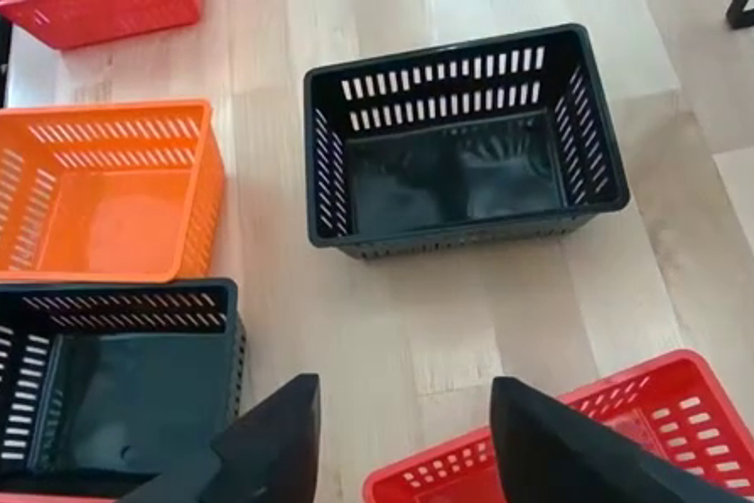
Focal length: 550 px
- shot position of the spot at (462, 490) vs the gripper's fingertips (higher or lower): lower
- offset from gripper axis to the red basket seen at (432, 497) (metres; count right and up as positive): 0.029, -0.141
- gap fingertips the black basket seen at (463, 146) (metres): 0.273
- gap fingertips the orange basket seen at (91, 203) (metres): 0.355
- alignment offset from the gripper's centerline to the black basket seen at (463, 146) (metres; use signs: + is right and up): 0.056, 0.029
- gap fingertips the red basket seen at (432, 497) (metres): 0.201
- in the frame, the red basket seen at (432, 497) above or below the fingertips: below
